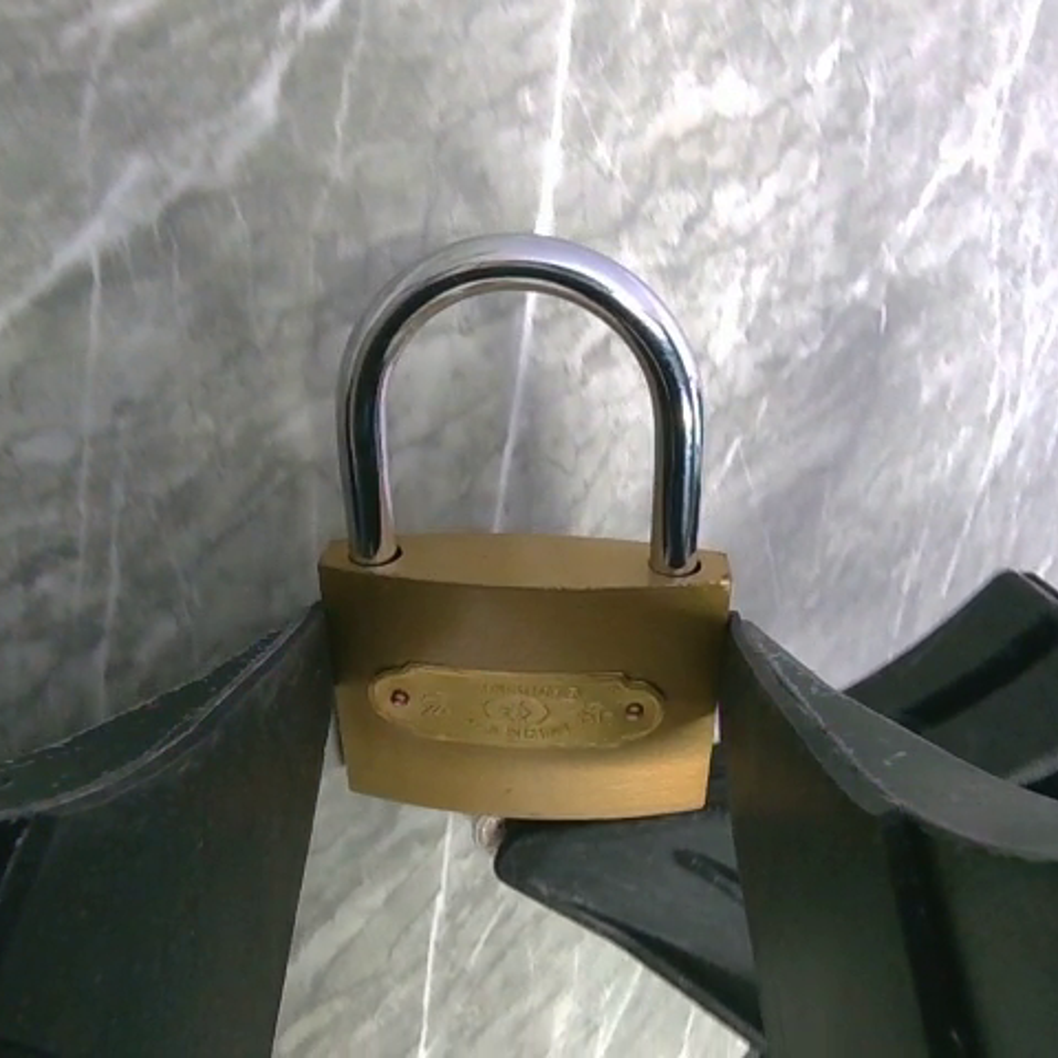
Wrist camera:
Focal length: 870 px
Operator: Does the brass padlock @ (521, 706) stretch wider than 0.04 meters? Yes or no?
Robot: Yes.
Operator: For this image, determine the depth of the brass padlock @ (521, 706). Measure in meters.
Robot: 0.139 meters.
